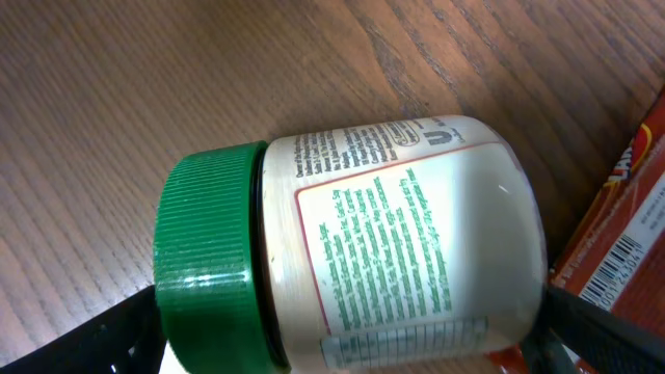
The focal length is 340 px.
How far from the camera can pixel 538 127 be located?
0.450 ft

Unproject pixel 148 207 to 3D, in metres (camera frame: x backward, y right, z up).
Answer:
(-0.141, -0.076, -0.009)

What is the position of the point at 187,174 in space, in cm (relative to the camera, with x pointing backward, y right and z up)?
(-8.7, -3.7, 0.3)

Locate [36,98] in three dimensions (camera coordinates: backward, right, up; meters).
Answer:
(-0.147, -0.129, 0.039)

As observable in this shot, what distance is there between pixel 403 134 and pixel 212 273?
55 millimetres

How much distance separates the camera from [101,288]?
139mm

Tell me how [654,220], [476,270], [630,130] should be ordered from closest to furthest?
[476,270]
[654,220]
[630,130]

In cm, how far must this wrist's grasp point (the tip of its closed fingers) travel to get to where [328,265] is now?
3.0

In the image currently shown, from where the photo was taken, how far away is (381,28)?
144 mm

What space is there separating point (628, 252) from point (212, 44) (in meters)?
0.17

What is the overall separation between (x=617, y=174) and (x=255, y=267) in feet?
0.44

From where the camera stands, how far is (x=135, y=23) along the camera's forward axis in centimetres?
14.8

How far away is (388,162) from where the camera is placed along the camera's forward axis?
7.7cm

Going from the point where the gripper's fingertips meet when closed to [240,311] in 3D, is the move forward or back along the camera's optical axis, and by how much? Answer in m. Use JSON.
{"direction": "back", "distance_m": 0.022}

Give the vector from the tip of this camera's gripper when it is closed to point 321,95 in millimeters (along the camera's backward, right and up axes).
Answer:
(-47, -3, 73)

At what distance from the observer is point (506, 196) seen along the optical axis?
0.07 meters

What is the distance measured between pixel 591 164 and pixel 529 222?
0.293 feet

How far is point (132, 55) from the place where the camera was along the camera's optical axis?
0.483 ft

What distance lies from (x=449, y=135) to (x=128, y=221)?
13.1cm

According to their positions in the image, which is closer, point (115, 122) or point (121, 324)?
point (121, 324)

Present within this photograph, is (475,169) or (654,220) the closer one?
(475,169)

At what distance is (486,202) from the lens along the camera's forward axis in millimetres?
72

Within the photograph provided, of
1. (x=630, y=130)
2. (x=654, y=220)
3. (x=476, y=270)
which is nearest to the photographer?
(x=476, y=270)

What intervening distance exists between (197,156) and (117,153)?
0.07 m

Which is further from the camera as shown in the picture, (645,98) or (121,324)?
(645,98)

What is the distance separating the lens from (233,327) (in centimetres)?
7.3

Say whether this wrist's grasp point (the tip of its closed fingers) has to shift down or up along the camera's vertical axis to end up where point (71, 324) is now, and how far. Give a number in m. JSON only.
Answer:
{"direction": "down", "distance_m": 0.023}
